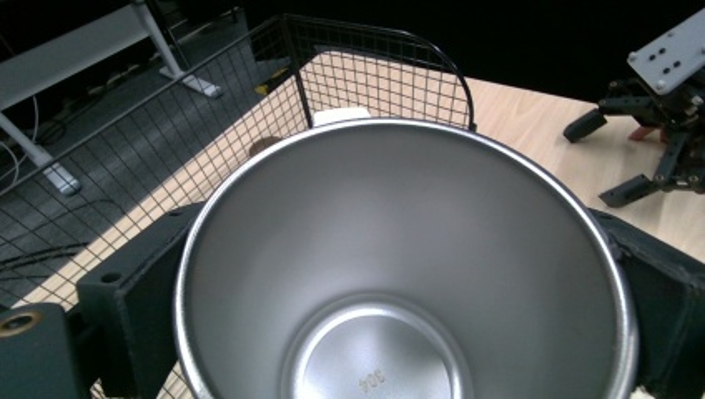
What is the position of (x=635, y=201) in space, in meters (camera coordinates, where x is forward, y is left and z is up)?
(0.352, -0.278, -0.002)

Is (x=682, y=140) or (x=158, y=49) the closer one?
(x=682, y=140)

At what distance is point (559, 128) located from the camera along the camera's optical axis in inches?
17.13

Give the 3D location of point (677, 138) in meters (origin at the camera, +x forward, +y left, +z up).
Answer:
(0.311, -0.282, 0.053)

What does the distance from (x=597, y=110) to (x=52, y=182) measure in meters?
1.94

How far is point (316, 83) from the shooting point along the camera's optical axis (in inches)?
22.56

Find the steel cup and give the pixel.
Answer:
[408, 256]

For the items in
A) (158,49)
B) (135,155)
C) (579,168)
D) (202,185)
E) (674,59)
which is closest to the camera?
(674,59)

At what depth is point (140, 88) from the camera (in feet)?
6.90

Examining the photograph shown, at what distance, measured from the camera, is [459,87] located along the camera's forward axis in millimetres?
520

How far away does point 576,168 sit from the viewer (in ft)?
1.28

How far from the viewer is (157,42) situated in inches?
76.53

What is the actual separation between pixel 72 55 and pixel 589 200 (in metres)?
2.28

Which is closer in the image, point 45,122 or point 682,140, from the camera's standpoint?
point 682,140

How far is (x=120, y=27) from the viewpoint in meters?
1.89

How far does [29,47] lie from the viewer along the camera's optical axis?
5.390 feet

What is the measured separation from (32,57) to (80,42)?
0.22 meters

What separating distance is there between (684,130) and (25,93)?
2.33 meters
